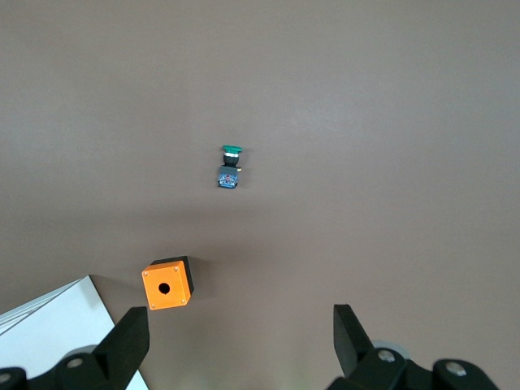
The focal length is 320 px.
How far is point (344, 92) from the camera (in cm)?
59.3
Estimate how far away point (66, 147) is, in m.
0.62
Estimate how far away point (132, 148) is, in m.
0.62
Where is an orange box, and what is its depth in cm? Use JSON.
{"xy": [166, 278], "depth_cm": 58.5}
